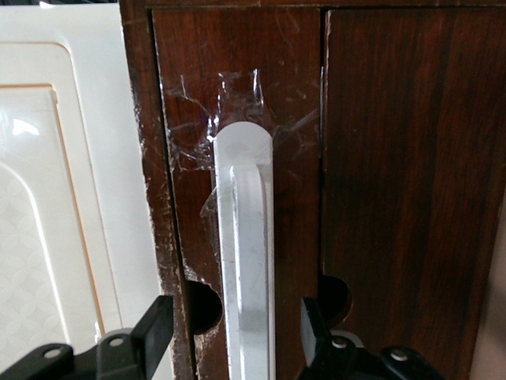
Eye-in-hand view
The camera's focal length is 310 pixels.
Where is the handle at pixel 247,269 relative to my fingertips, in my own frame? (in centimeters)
Right: 1 centimetre, then up: 2 centimetres, then back: 2 centimetres.
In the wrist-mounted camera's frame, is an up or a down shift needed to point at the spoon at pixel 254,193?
I don't see a spoon.
